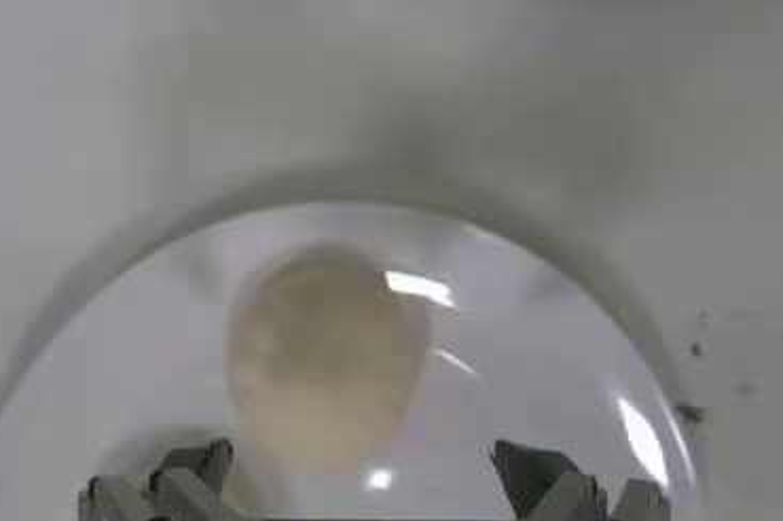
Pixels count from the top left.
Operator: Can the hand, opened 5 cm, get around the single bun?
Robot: No
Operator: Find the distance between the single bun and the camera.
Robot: 30.2 cm
